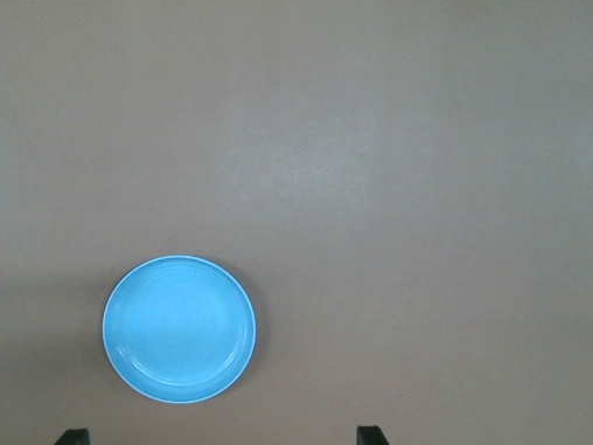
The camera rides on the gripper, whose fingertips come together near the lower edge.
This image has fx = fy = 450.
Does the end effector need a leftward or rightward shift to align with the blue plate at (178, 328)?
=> left
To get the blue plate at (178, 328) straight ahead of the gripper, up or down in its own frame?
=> down
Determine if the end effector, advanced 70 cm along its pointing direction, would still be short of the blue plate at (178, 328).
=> no
